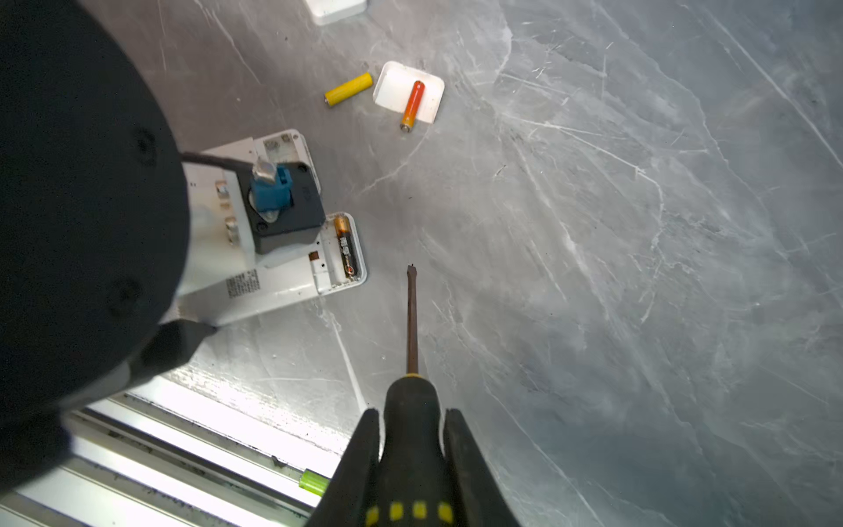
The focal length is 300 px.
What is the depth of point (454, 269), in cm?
23.6
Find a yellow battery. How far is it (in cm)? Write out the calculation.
Position in the image: (349, 89)
Edge pixels: (325, 101), (371, 78)
Apparent span = √((371 − 325)² + (101 − 78)²) = 51 px
Physical span ≈ 4.4 cm
Distance = focal length × physical span ÷ apparent span = 300 × 4.4 ÷ 51 = 25.9 cm
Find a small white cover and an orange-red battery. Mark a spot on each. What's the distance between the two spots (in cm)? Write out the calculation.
Small white cover: at (392, 87), depth ≈ 26.2 cm
Orange-red battery: at (413, 104), depth ≈ 25.1 cm
Gap across the image ≈ 2.7 cm
Depth gap = 26.2 − 25.1 = 1.1 cm
Straight-line distance = √(gap across the image² + depth gap²) = √(2.7² + 1.1²) = 2.9 cm
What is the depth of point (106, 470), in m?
0.194
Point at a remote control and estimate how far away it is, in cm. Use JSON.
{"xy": [282, 282], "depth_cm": 20.8}
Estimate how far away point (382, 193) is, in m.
0.244
